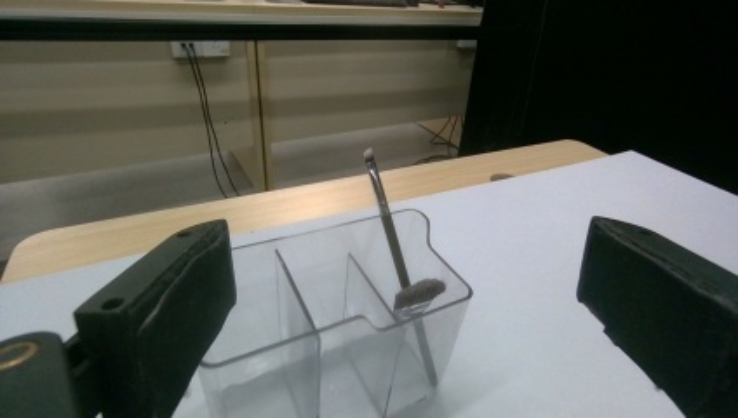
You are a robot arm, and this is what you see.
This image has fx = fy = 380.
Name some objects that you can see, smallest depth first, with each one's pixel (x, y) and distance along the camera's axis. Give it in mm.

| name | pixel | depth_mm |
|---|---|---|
| makeup brush | [411, 300] | 147 |
| clear plastic organizer | [314, 330] | 147 |
| black cable | [188, 47] | 1149 |
| white power outlet | [202, 47] | 1172 |

